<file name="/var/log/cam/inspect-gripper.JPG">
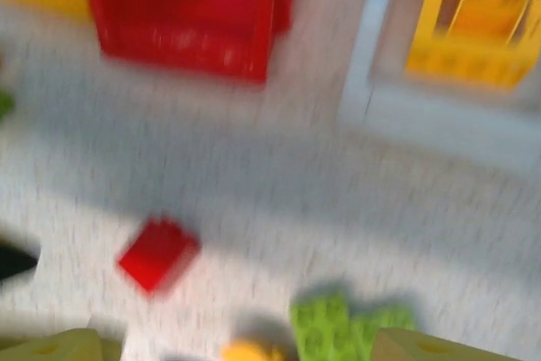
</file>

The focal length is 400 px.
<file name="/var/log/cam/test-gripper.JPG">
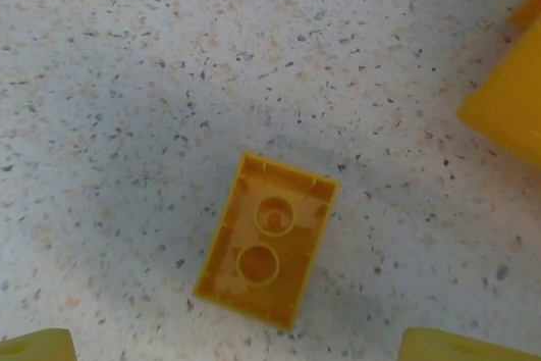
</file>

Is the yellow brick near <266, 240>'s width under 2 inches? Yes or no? yes
